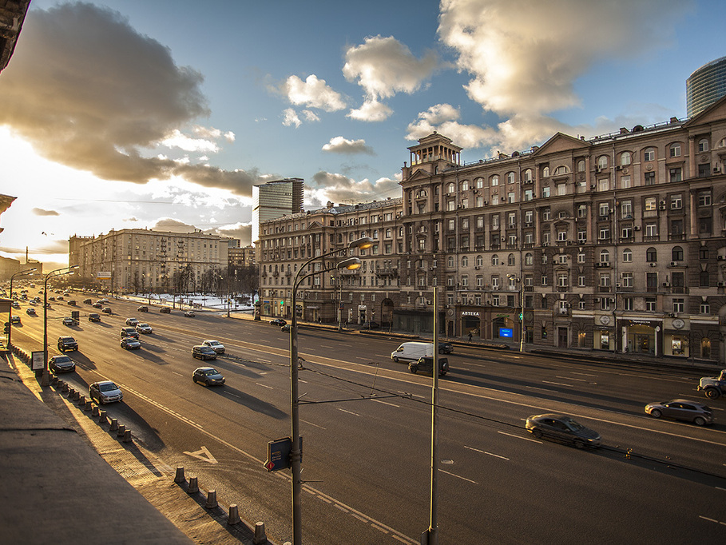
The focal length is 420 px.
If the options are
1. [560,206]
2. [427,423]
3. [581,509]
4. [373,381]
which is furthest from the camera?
[560,206]

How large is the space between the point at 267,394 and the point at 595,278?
39507 mm

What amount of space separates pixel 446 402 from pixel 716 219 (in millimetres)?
35810

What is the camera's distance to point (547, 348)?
162 feet

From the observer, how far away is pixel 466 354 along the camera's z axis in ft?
150

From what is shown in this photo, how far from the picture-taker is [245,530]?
12667 mm

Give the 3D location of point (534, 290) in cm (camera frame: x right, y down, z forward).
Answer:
(2170, 225, 5215)

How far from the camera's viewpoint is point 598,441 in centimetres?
1837

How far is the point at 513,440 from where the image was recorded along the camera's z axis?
1971cm

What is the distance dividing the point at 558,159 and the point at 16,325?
79.4 m

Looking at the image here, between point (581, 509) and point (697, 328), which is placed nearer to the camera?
point (581, 509)

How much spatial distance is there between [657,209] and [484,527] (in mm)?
44789

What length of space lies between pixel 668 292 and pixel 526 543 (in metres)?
42.0

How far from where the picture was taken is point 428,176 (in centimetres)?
6340

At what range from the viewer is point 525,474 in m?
16.1

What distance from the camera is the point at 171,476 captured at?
16.0m

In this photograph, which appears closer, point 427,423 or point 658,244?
point 427,423

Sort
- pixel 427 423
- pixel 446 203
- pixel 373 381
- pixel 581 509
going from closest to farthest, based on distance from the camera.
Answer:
pixel 581 509 → pixel 427 423 → pixel 373 381 → pixel 446 203

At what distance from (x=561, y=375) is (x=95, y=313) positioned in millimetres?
71847

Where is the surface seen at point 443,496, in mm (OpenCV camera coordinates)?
(2825, 7793, 14506)

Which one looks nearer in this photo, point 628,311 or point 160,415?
point 160,415

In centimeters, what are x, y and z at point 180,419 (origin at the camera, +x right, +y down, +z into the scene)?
(-967, 777, 2256)

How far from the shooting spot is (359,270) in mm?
75991
